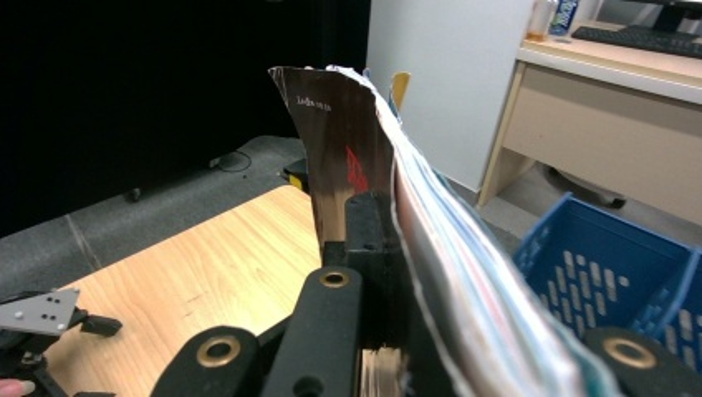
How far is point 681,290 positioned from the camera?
20.6cm

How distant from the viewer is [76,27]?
1.128 m

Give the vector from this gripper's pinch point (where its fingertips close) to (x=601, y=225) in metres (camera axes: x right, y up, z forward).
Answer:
(0.185, -0.015, 0.162)

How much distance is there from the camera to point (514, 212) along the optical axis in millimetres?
1640

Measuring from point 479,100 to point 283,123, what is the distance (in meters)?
0.925

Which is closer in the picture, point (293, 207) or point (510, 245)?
point (293, 207)

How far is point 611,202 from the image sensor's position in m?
1.694

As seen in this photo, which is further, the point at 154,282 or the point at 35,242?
the point at 35,242

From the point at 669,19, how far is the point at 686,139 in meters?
0.575

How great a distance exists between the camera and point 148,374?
16.92 inches

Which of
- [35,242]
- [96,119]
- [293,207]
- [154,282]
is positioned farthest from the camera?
[35,242]

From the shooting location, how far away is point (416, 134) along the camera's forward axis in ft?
5.794

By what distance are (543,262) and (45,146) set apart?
1.551 metres

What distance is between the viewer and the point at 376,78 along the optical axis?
178.8 cm

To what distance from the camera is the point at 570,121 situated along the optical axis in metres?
1.249

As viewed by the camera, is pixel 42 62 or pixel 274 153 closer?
pixel 42 62

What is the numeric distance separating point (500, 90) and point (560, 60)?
227 mm

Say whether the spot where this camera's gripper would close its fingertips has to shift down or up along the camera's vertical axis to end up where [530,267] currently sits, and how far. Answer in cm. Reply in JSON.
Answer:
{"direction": "down", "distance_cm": 5.4}

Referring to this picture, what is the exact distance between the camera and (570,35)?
129.4cm

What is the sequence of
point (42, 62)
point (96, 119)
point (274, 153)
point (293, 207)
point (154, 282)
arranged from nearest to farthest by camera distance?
1. point (154, 282)
2. point (293, 207)
3. point (42, 62)
4. point (96, 119)
5. point (274, 153)

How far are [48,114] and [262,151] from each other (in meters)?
1.017

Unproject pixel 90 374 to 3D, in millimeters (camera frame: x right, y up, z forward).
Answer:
(-312, -212, 429)

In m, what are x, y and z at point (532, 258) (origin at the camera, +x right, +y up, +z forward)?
(0.154, -0.051, 0.304)

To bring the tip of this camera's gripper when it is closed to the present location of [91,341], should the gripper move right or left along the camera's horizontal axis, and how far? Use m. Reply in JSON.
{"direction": "left", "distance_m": 0.344}

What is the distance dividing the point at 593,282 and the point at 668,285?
60 millimetres

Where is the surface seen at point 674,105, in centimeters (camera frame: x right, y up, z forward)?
(93.2, 26.8, 102.7)

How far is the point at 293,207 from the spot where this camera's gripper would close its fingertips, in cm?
59.3
